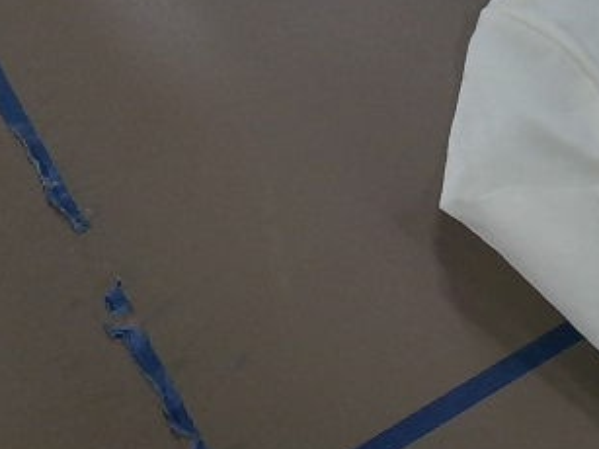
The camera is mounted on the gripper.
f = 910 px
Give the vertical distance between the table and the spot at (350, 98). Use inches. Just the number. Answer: 0.0
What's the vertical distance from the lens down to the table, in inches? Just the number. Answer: 14.7
